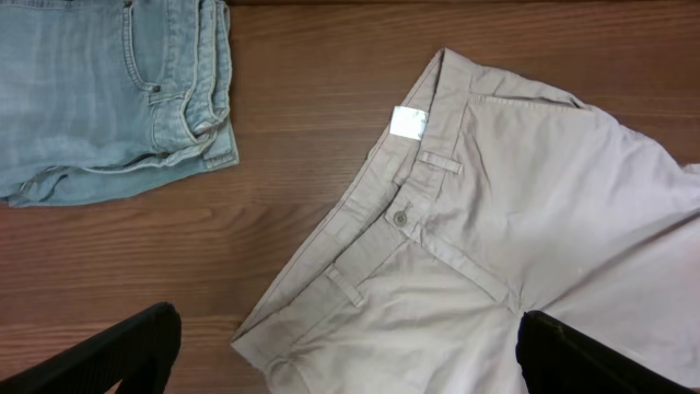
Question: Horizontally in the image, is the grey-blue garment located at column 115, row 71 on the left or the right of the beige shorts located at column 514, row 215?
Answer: left

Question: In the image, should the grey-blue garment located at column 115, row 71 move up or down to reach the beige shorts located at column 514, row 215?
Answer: down

